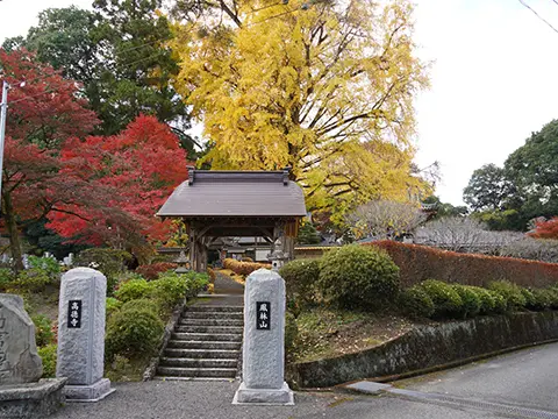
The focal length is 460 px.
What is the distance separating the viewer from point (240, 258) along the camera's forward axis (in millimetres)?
31931

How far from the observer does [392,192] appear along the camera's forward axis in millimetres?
17375

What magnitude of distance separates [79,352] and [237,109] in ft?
36.9

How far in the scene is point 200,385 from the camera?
24.5 feet

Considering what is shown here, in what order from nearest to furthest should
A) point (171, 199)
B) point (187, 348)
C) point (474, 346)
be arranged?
1. point (187, 348)
2. point (474, 346)
3. point (171, 199)

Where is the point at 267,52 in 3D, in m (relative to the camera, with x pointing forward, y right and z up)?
(15.96, -0.39, 5.48)

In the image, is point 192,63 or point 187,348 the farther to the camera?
point 192,63

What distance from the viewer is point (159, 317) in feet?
32.7

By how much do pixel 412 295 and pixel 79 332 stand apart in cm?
690

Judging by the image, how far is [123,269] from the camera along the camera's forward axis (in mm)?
14726

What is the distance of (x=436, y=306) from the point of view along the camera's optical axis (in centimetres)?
1055

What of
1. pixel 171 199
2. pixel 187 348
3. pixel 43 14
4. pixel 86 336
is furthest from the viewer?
pixel 43 14

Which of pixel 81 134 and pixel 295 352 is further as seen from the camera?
pixel 81 134

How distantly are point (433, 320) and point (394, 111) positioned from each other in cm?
880

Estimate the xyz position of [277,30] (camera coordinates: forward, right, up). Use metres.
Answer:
(15.78, -0.06, 6.18)

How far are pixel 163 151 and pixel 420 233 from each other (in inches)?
623

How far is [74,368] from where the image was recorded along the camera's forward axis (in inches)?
247

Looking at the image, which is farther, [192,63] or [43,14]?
[43,14]

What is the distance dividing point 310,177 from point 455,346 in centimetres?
826

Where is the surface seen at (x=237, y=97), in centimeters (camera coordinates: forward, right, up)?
(1621, -147, 400)

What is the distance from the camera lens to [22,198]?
43.4 feet

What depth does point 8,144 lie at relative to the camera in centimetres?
1180

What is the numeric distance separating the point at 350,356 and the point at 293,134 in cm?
940
